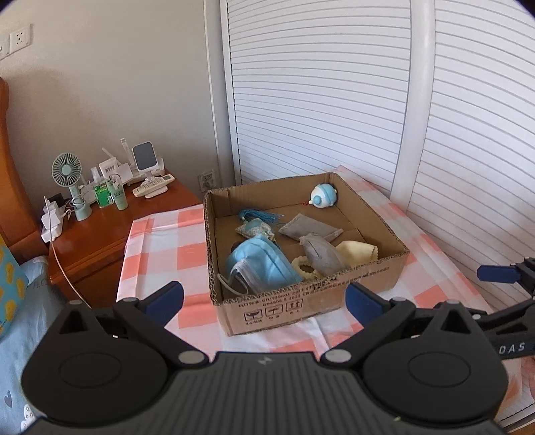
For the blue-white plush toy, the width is 5 centimeters.
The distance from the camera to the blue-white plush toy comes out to 45 centimeters.
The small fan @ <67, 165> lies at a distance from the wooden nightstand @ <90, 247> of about 27 centimeters.
